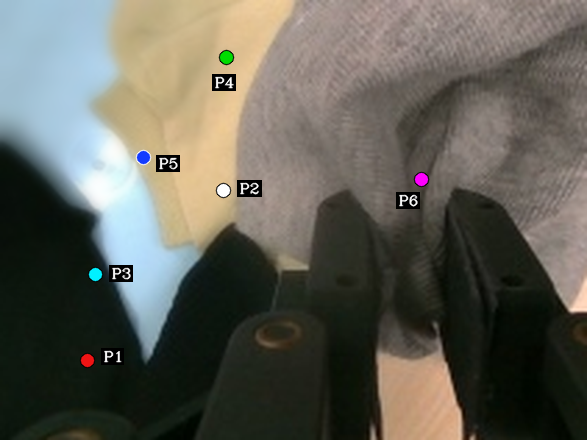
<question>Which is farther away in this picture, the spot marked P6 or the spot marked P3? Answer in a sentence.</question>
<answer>When the spot marked P6 and the spot marked P3 are compared by camera distance, the farther is the spot marked P3.</answer>
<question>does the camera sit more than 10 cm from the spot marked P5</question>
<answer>yes</answer>
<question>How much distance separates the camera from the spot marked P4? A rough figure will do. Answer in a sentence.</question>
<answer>The distance from the camera to the spot marked P4 is 24 cm.</answer>
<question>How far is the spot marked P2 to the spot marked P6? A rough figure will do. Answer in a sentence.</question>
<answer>The spot marked P2 and the spot marked P6 are 15 cm apart.</answer>
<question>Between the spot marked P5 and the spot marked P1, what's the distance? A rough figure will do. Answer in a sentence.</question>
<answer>Between the spot marked P5 and the spot marked P1, the distance is 9 cm.</answer>
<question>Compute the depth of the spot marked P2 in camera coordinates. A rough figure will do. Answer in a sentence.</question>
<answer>Along the camera's viewing axis, the spot marked P2 is 25 cm out.</answer>
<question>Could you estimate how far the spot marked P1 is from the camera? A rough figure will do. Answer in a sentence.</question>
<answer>The distance between the camera and the spot marked P1 comes out to 26 cm.</answer>
